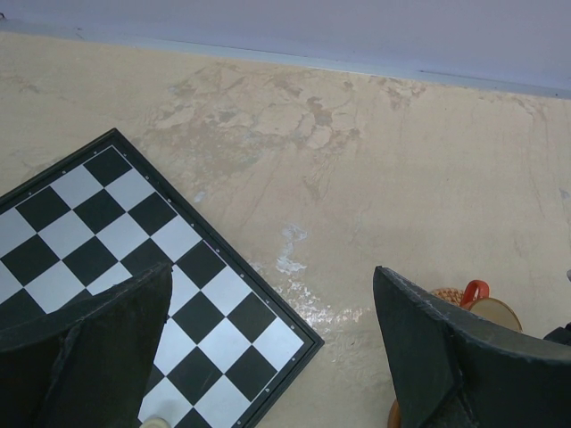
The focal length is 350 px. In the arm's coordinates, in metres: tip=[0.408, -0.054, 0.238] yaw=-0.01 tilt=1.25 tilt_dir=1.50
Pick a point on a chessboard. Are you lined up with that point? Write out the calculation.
Chessboard: at (100, 218)
Spot straight below the gripper: (241, 324)
Gap right in the image ≈ -0.143 m
Gap up in the image ≈ 0.096 m
Image right, in the arm's axes = (cos(yaw), sin(yaw)) = (cos(-0.01), sin(-0.01)) = (1.000, -0.010)
Image up, in the arm's axes = (-sin(yaw), cos(yaw)) = (0.010, 1.000)
Move = gap right · image right + gap up · image up = -0.143 · (1.000, -0.010) + 0.096 · (0.010, 1.000) = (-0.142, 0.097) m
New position = tip + move = (0.408, -0.054) + (-0.142, 0.097) = (0.266, 0.043) m
Distance to move = √((-0.142)² + 0.097²) = 0.172 m
Lined up (within 0.02 m)? 0.172 ≥ 0.02, so no
